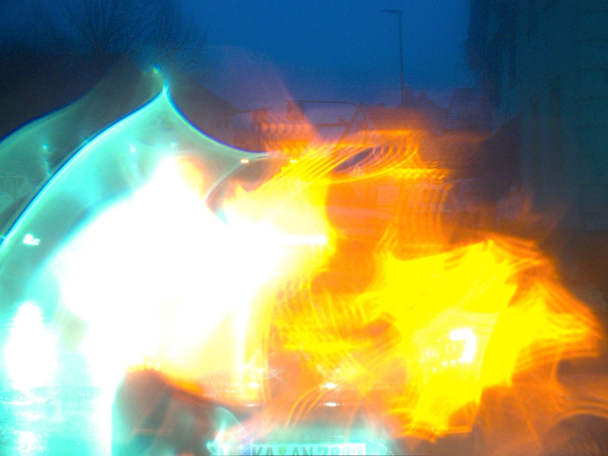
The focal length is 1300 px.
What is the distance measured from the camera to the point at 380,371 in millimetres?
5216

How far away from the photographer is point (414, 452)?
5.18 meters

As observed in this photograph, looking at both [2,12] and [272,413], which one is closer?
[272,413]

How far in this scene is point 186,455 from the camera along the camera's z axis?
17.0 ft

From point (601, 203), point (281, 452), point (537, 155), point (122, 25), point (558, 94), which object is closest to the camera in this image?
point (281, 452)

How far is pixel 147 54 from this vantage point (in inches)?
1918

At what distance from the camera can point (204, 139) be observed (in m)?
72.8

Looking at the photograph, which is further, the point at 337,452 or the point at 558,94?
the point at 558,94

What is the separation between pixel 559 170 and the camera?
20.5 metres

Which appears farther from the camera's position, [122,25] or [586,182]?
[122,25]

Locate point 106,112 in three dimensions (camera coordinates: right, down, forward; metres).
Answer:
(-7.37, -4.28, 48.57)

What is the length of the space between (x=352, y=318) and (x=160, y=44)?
44272 mm

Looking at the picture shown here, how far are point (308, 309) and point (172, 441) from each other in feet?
2.45

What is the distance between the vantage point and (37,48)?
31605mm

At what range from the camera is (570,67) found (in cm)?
1906

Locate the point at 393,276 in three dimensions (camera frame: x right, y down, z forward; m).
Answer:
(0.37, 0.20, 5.37)

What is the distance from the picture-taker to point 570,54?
19.1m

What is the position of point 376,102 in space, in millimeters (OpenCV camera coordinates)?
(3543, -6073, 63428)

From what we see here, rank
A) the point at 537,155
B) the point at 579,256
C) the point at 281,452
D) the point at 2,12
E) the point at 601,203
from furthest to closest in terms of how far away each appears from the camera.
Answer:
the point at 2,12
the point at 537,155
the point at 579,256
the point at 601,203
the point at 281,452

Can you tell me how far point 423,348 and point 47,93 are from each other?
33.7 meters

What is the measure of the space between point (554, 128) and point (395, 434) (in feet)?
53.9

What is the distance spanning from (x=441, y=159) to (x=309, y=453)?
5916cm

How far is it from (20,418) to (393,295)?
15.2 ft
